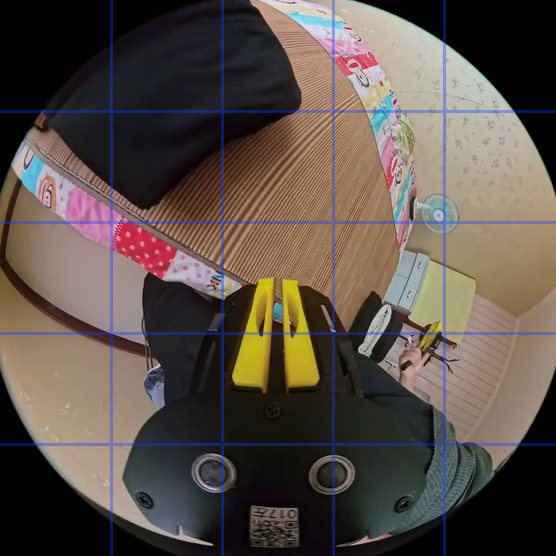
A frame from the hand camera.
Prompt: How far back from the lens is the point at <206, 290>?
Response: Roughly 320 mm

